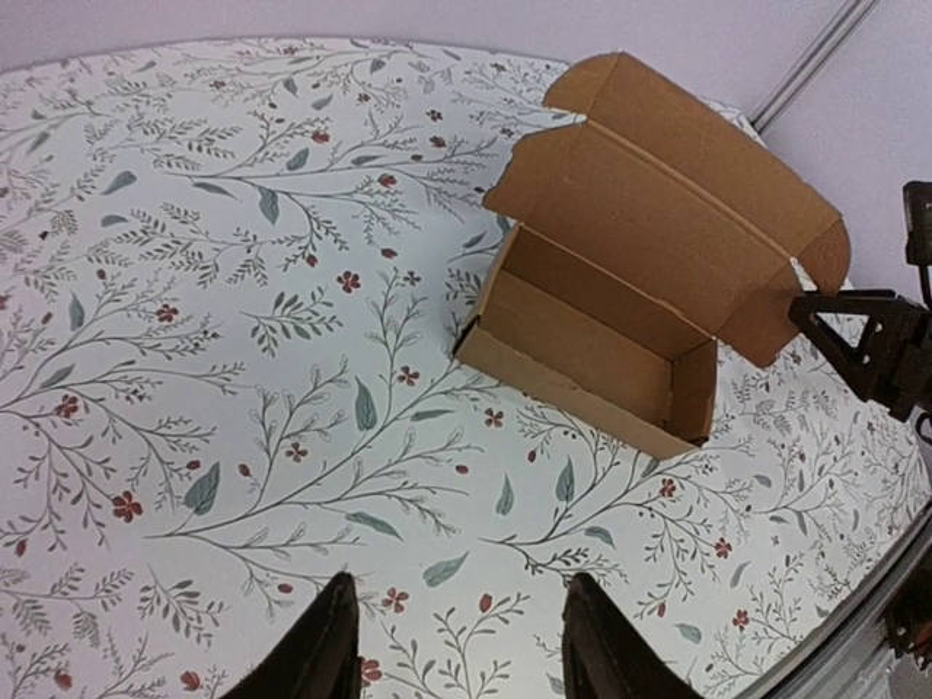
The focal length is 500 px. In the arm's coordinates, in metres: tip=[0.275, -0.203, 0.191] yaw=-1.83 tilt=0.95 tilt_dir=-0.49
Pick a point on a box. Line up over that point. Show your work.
Box: at (658, 233)
Going straight down, the gripper lands at: (360, 584)
Gap right in the picture: about 0.161 m
Gap up in the picture: about 0.206 m
Picture right, in the arm's axes = (cos(yaw), sin(yaw)) = (cos(-1.83), sin(-1.83)) = (-0.256, -0.967)
Picture up, in the arm's axes = (-sin(yaw), cos(yaw)) = (0.967, -0.256)
Move = gap right * picture right + gap up * picture up = 0.161 * (-0.256, -0.967) + 0.206 * (0.967, -0.256) = (0.158, -0.208) m
New position = tip + move = (0.275, -0.203) + (0.158, -0.208) = (0.433, -0.411) m
Distance to move = sqrt(0.158^2 + (-0.208)^2) = 0.261 m
Already lined up (within 0.02 m)? 0.261 >= 0.02, so no
